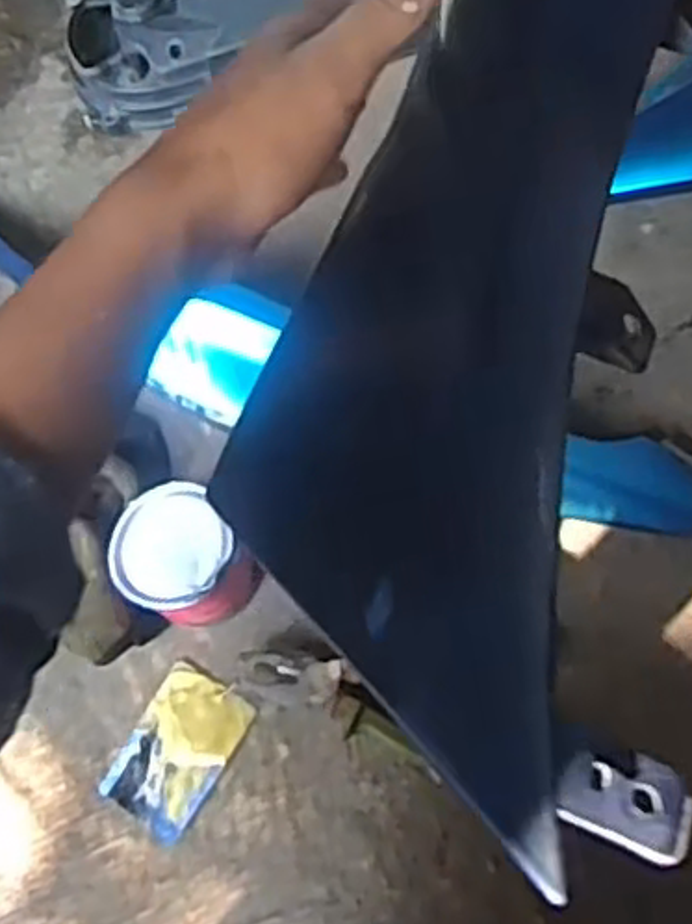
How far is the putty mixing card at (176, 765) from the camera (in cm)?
65.6
